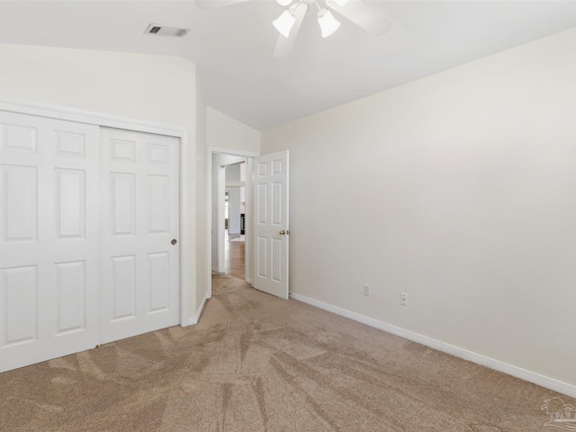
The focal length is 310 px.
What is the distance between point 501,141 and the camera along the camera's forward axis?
2476 mm

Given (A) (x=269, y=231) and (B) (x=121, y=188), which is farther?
(A) (x=269, y=231)

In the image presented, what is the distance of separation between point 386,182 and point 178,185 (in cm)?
218

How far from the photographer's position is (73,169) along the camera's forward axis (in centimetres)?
255

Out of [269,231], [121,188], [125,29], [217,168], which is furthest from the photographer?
[217,168]

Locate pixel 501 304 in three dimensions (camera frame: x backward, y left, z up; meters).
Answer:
(-2.51, -1.68, -0.70)

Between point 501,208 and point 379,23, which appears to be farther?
point 501,208

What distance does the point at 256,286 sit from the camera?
4.75 meters

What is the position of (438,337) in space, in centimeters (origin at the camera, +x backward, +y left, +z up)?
(-286, -137, -111)

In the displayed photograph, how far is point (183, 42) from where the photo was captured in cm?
268

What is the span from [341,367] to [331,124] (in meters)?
2.68

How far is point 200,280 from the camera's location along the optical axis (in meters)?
3.73

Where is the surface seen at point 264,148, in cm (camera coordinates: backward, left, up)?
(-471, 38, 104)

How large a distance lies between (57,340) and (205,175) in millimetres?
2353

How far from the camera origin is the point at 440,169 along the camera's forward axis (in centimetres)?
284

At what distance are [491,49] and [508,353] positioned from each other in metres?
2.36

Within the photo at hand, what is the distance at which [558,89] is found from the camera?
2.24 meters

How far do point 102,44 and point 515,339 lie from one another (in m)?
4.10

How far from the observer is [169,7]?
7.06 ft

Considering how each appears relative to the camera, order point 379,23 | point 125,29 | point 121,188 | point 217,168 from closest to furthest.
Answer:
point 379,23, point 125,29, point 121,188, point 217,168

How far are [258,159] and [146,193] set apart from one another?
1993 mm

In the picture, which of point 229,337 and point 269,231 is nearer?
point 229,337

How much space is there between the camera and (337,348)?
9.21 feet
